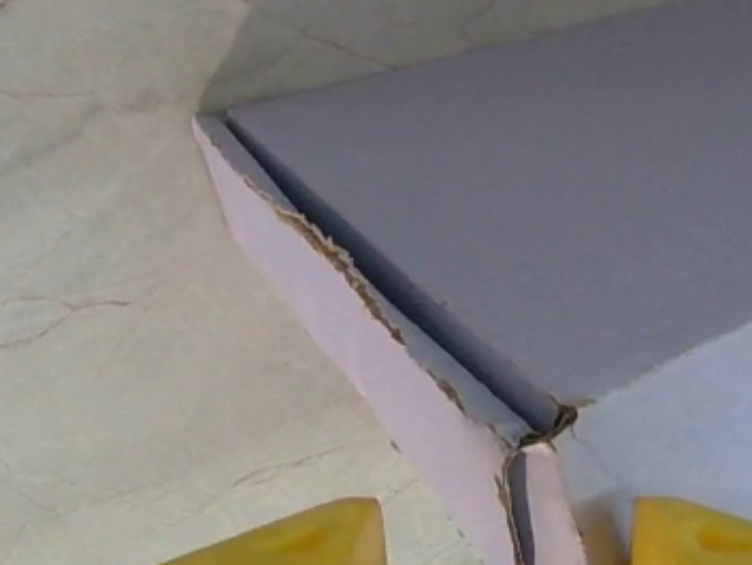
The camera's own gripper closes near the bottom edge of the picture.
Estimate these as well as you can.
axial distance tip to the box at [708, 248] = 3.7 centimetres.
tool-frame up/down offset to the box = 1.7 centimetres up.
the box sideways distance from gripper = 2.9 centimetres right.
